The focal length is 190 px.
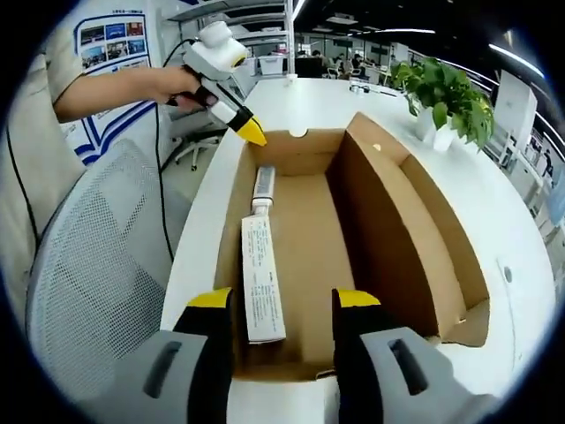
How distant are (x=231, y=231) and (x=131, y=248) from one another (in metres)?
0.161

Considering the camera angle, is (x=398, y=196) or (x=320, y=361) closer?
(x=320, y=361)

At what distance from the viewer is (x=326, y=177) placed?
315 millimetres

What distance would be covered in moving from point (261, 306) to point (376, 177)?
17.0 centimetres

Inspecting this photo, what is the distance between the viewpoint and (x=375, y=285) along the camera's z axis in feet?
0.558

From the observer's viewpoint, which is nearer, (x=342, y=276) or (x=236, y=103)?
(x=342, y=276)

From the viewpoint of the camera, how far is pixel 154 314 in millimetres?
183

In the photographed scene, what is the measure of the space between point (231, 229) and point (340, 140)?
0.214 metres

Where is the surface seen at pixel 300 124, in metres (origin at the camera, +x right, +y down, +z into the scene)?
(0.050, -0.244, 0.496)

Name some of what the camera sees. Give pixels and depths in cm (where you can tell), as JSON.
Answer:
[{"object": "potted plant", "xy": [440, 98]}, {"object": "grey mesh chair", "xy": [98, 265]}, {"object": "long white carton", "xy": [261, 279], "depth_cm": 13.9}, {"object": "silvery tube", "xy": [263, 185], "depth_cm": 26.6}, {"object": "brown cardboard shoe box", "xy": [305, 238], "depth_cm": 23.6}]

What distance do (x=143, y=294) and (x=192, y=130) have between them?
6.172ft

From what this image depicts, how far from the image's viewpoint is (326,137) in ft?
0.878

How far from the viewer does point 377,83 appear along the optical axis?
4.184 meters

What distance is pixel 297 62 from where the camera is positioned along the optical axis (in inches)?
75.18

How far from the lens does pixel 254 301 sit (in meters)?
0.127

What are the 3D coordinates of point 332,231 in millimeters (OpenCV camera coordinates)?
(65, 31, 241)

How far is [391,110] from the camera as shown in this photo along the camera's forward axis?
65.0 cm

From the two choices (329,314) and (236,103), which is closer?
(329,314)
